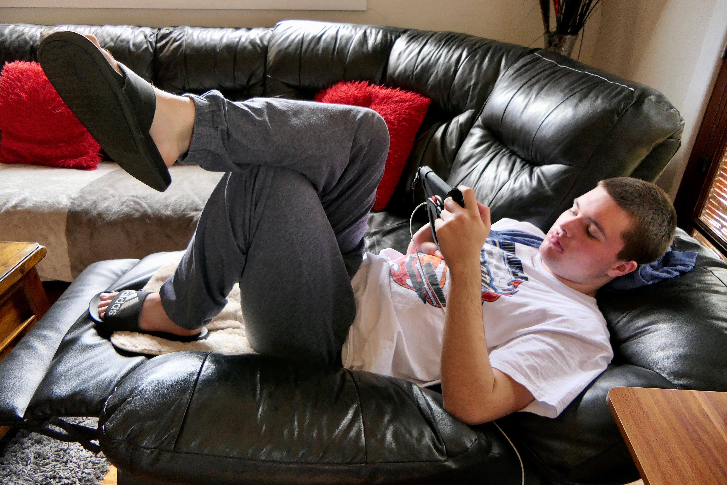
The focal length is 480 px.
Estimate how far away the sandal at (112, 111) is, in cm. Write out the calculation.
Edge pixels: (50, 34), (170, 182)
Actual span ≈ 34.0 cm
Span in pixels = √((170 - 50)² + (182 - 34)²) = 191 px
Depth = focal length × actual span / span in pixels = 480 × 34.0 / 191 = 85.4 cm
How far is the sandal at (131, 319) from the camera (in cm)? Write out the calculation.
Edge pixels: (88, 311), (207, 329)
Actual span ≈ 27.4 cm
Span in pixels = √((207 - 88)² + (329 - 311)²) = 120 px
Depth = focal length × actual span / span in pixels = 480 × 27.4 / 120 = 109.6 cm
